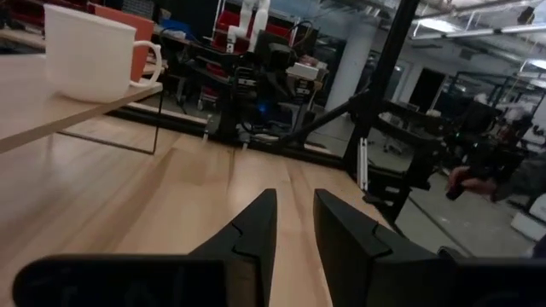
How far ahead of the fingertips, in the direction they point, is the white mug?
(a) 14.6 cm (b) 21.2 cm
b

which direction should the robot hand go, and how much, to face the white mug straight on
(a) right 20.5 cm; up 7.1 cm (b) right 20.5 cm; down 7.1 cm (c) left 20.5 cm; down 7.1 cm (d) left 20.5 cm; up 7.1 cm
d

